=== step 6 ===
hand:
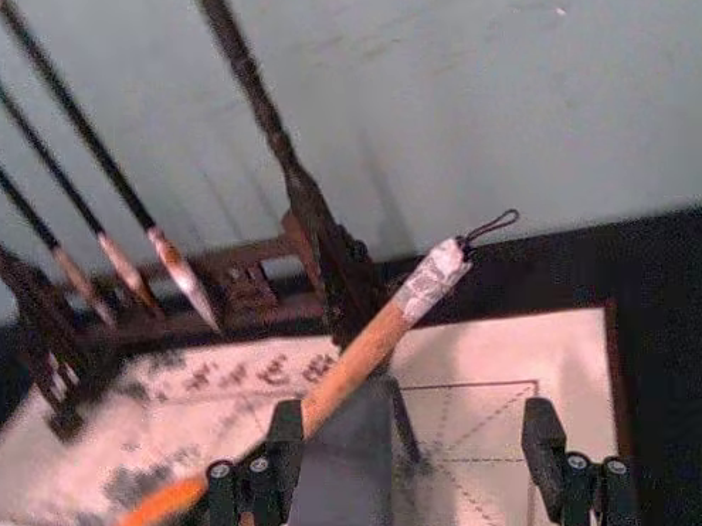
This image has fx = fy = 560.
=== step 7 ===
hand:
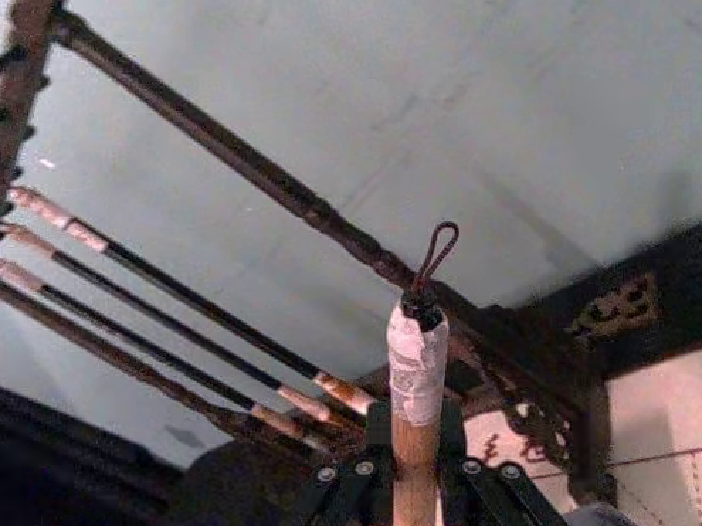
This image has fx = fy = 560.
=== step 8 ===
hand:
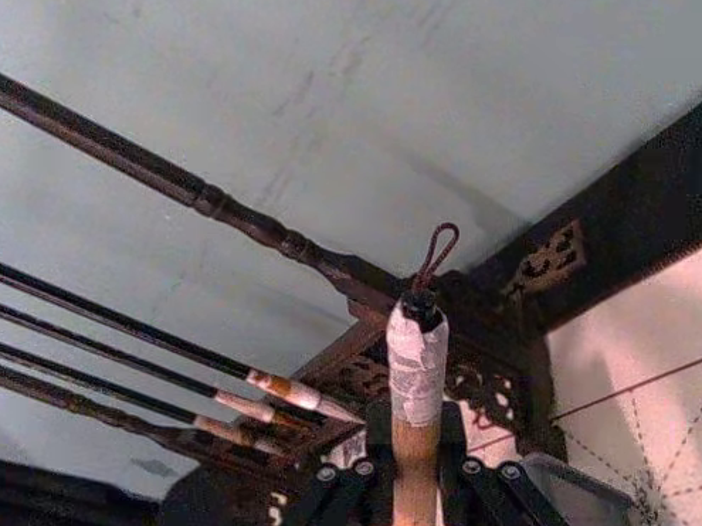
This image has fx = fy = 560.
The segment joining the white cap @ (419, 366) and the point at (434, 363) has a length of 0.004 m.
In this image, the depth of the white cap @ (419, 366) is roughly 0.136 m.
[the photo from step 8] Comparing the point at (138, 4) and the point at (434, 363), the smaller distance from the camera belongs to the point at (434, 363).
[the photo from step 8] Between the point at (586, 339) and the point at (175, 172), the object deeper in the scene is the point at (586, 339).
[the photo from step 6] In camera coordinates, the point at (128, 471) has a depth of 0.390 m.
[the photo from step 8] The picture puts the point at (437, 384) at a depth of 0.142 m.
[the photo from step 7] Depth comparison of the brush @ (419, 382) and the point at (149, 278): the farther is the point at (149, 278).
